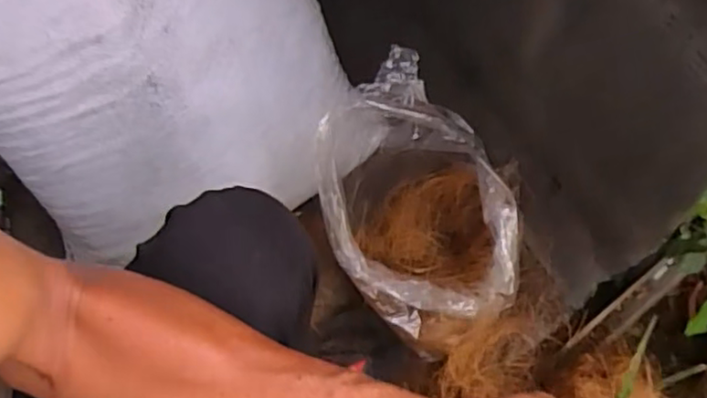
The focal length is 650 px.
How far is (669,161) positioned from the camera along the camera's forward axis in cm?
62.4

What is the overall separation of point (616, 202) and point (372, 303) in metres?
0.30

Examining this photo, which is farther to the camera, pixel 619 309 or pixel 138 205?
pixel 619 309

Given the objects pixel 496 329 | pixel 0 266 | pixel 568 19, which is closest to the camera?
pixel 0 266

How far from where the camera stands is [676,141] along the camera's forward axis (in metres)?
0.61

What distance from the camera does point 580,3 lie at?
2.172 ft

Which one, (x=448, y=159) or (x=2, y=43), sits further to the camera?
(x=448, y=159)

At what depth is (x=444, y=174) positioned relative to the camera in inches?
32.41

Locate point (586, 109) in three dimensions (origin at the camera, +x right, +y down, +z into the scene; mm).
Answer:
(263, -100, 728)

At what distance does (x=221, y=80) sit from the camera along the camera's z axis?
70.3 centimetres

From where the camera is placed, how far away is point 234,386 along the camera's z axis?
0.34 meters

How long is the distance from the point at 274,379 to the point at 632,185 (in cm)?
49.4

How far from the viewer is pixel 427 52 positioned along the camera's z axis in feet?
3.05

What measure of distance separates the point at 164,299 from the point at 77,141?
1.244 ft

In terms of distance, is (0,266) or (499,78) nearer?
(0,266)

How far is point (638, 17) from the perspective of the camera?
0.59 meters

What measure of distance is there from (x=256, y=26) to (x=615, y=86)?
38.6 cm

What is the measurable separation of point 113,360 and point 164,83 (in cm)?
39.4

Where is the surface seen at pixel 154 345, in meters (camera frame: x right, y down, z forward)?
(-0.105, 0.077, 0.342)

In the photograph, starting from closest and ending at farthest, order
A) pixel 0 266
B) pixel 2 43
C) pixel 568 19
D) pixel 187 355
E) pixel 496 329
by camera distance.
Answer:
pixel 0 266 → pixel 187 355 → pixel 2 43 → pixel 568 19 → pixel 496 329

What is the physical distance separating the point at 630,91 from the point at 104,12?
1.707ft

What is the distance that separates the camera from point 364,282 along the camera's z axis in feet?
2.31

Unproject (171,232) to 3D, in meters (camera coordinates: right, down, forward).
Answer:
(-0.117, 0.021, 0.417)
